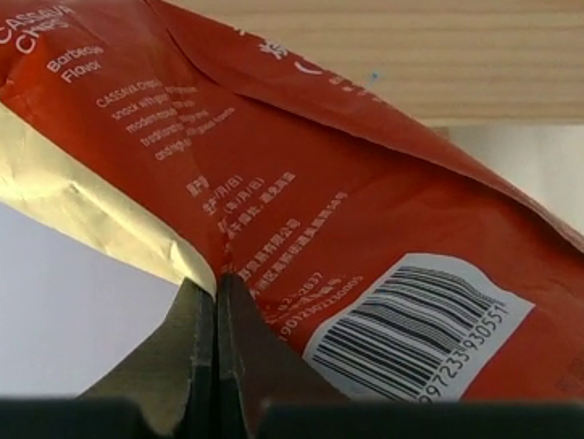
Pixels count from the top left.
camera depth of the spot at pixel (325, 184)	0.15 m
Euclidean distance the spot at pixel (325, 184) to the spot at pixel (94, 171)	0.05 m
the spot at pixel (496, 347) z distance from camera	0.13 m
